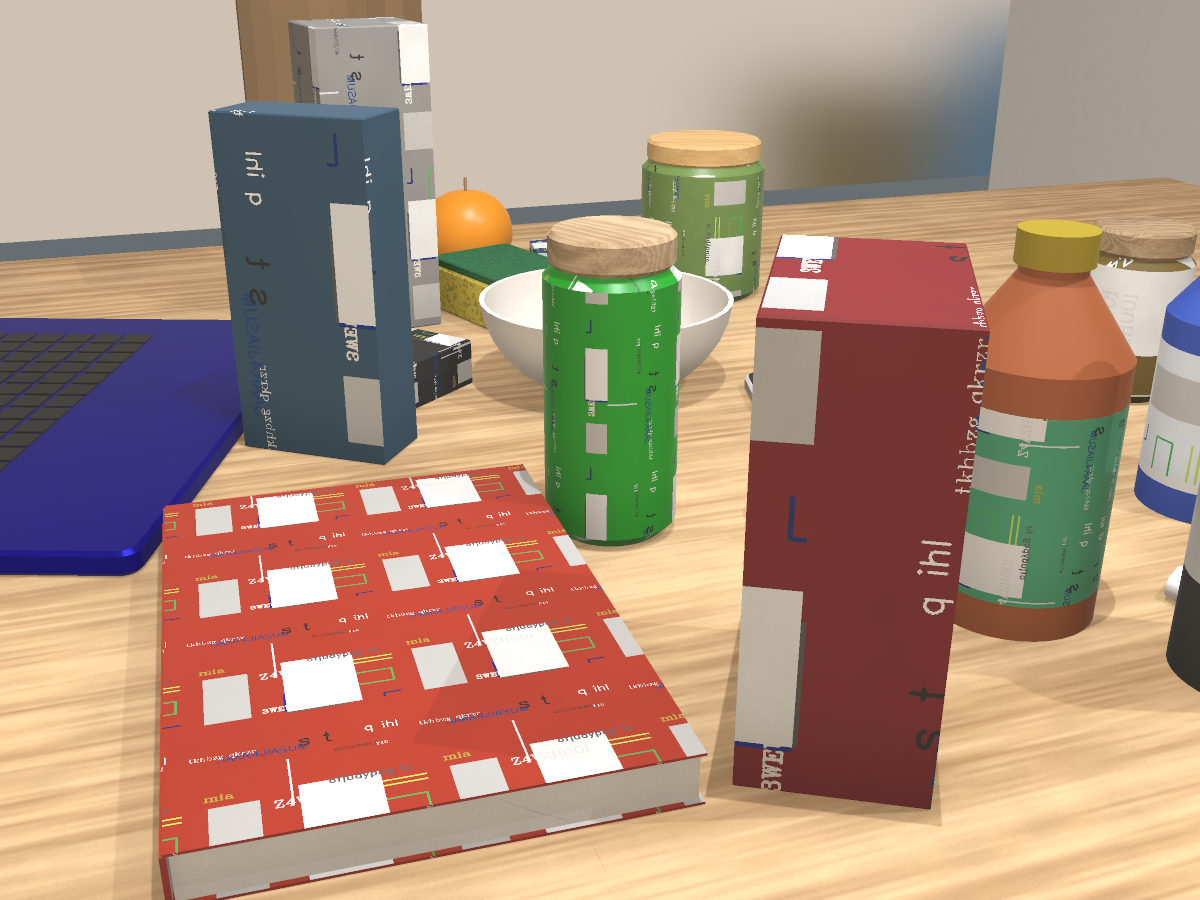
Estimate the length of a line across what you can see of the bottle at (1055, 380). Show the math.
Real span ≈ 16.2 cm
Endpoints: (1031, 641), (1070, 221)
Span in the image = sqrt((1070 - 1031)^2 + (641 - 221)^2) = 422 px
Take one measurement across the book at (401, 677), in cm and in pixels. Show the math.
Real span ≈ 16.4 cm
Endpoints: (160, 706), (641, 650)
Span in the image = sqrt((641 - 160)^2 + (706 - 650)^2) = 484 px
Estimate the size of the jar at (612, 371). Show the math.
Real span ≈ 14.4 cm
Endpoints: (612, 216), (612, 545)
Span in the image = 545 - 216 = 329 px
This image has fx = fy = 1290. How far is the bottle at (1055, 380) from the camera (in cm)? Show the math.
Distance from the camera = focal length * real span / span in the image = 1290 * 16.2 / 422 = 49.5 cm
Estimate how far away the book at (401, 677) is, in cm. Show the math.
Distance from the camera = focal length * real span / span in the image = 1290 * 16.4 / 484 = 43.7 cm
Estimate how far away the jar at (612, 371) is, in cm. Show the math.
Distance from the camera = focal length * real span / span in the image = 1290 * 14.4 / 329 = 56.5 cm
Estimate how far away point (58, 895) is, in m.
0.37
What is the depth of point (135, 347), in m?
0.80
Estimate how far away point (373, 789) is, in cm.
38.6
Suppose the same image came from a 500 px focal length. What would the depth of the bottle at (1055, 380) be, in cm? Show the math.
Distance from the camera = focal length * real span / span in the image = 500 * 16.2 / 422 = 19.2 cm
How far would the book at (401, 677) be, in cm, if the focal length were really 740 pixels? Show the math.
Distance from the camera = focal length * real span / span in the image = 740 * 16.4 / 484 = 25.1 cm
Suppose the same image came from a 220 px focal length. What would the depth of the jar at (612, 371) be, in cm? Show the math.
Distance from the camera = focal length * real span / span in the image = 220 * 14.4 / 329 = 9.6 cm
